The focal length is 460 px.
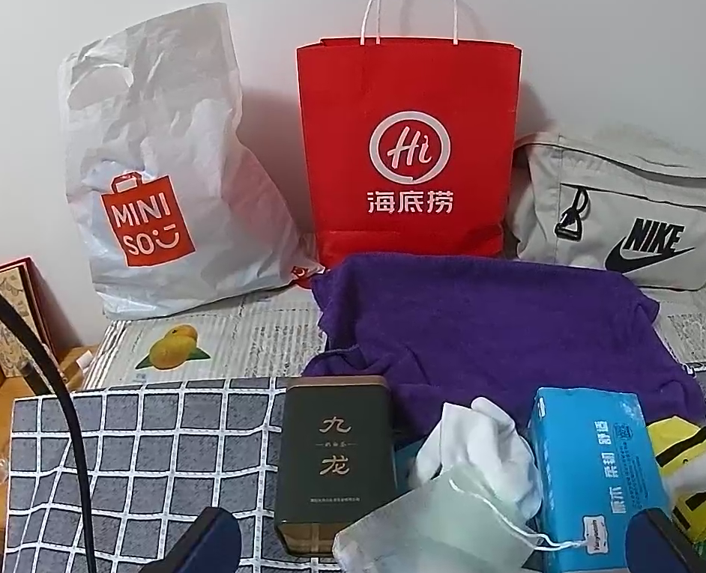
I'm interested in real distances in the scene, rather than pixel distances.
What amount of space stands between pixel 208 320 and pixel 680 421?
49.4 cm

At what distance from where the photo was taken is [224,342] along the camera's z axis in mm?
481

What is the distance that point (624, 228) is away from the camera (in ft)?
1.570

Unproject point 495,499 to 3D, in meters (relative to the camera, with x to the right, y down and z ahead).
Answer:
(0.089, 0.135, 0.262)

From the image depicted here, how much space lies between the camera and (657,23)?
18.92 inches

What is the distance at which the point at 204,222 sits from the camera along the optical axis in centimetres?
44.0

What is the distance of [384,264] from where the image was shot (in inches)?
20.50

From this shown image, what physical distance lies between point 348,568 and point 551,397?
0.655 ft

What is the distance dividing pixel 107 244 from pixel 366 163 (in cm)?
29.3

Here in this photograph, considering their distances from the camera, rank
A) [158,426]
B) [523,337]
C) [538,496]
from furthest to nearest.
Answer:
[523,337] > [158,426] > [538,496]

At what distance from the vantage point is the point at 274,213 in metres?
0.517

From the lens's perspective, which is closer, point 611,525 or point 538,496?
point 611,525

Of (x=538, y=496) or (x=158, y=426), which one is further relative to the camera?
(x=158, y=426)

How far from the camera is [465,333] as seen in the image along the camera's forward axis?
0.454 metres

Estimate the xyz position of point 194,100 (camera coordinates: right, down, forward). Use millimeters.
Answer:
(-151, -177, 389)

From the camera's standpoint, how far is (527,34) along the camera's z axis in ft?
1.705

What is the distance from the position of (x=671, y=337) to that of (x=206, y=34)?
0.592m

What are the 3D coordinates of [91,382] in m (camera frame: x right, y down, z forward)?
(-0.298, 0.089, 0.449)

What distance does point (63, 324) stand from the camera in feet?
2.504

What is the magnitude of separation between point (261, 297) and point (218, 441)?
0.209 m

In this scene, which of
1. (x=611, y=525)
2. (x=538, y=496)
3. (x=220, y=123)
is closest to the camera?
(x=611, y=525)

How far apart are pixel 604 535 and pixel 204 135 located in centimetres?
45.4
